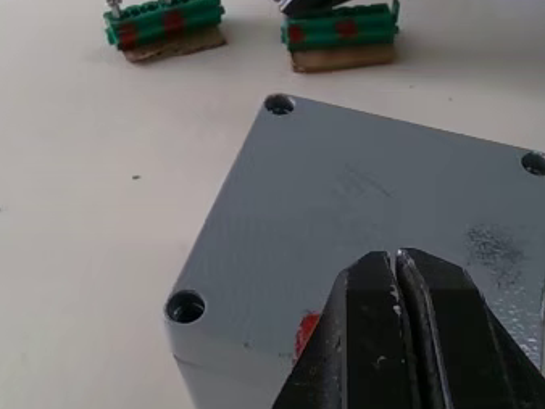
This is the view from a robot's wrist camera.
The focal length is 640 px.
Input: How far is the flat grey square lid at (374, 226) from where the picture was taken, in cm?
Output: 14.5
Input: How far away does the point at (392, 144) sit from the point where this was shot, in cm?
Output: 16.1
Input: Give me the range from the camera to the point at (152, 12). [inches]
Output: 10.4
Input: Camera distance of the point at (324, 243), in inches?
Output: 5.7
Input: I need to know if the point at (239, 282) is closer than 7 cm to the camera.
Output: no
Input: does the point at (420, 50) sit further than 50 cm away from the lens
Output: no
